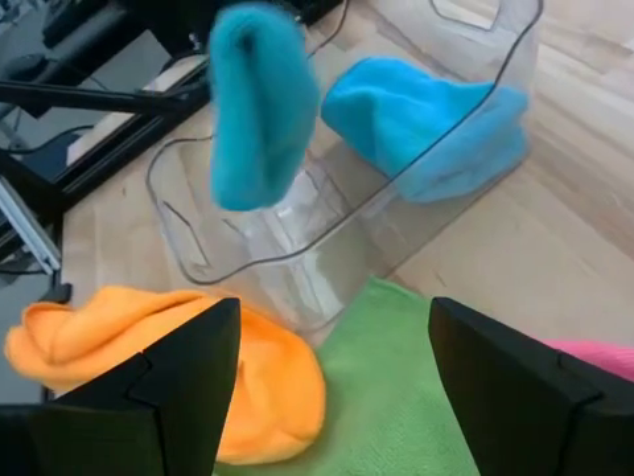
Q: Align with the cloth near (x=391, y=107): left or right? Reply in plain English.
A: Right, judging by the image.
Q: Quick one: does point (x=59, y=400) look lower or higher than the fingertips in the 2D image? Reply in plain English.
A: Point (x=59, y=400) is lower in the 2D image.
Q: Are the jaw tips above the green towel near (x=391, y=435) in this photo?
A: Yes.
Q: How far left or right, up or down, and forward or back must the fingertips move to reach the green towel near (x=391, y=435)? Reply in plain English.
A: The move is 0.032 meters to the right, 0.099 meters down and 0.059 meters forward.
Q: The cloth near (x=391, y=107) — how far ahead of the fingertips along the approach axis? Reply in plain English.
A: That'd be 0.232 meters.
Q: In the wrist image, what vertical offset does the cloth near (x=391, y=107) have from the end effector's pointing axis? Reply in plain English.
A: I'd say 0.038 meters up.
